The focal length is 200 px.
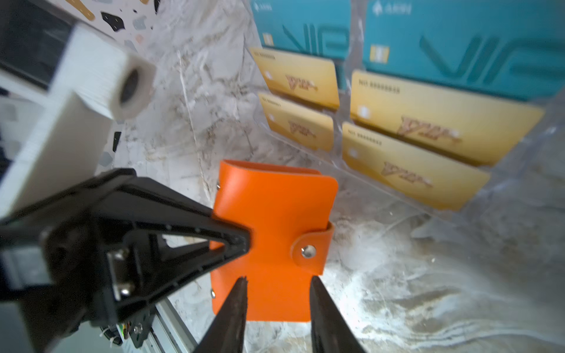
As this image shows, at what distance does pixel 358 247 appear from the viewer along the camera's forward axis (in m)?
0.17

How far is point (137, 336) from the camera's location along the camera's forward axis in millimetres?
323

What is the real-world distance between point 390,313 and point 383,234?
58 millimetres

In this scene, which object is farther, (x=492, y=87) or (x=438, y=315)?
(x=438, y=315)

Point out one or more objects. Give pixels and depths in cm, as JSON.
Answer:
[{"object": "metal snap button", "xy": [308, 251], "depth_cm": 13.2}]

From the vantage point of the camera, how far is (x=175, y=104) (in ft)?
1.21

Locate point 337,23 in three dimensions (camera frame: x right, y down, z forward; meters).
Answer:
(0.036, -0.087, 0.121)

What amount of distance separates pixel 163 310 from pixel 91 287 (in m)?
0.28

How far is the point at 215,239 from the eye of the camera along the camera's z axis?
119 millimetres

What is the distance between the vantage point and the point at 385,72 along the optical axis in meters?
0.12

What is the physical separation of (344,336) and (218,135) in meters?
0.28

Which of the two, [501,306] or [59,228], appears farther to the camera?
[501,306]

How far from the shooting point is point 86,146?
0.10 metres

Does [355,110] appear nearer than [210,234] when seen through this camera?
No

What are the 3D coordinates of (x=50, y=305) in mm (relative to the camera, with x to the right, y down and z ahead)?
(-100, 53, 86)

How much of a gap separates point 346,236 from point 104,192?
0.18m

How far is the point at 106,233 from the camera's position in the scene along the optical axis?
0.306ft

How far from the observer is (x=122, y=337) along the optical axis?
360 millimetres
